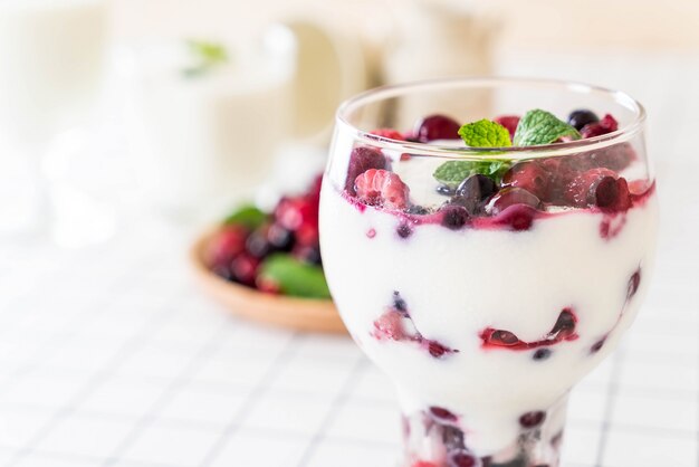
Depth reading at the blurred glass jar at x=207, y=118?
=> ~30.8 inches
What's the distance to the mint sprig at x=468, y=170 from the camera position?
=> ~16.2 inches
how far is it the blurred glass jar at x=207, y=118 to the wooden plate at x=265, y=302
=> ~7.8 inches
Which has the larger distance to the camera, the wooden plate or the raspberry at x=382, y=189?
=> The wooden plate
